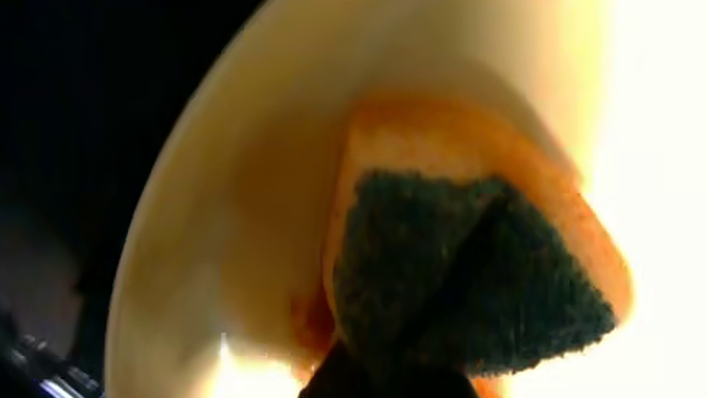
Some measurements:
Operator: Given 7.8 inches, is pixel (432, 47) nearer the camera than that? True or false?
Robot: True.
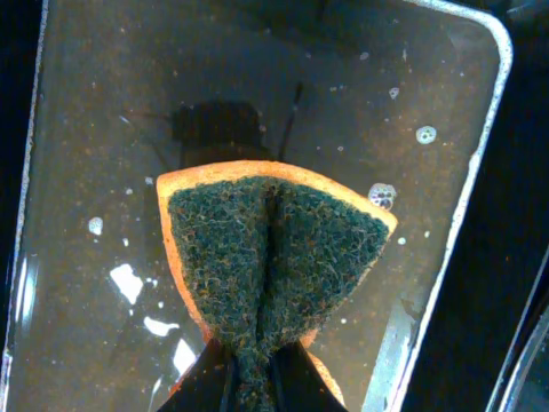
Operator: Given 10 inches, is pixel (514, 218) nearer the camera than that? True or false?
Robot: True.
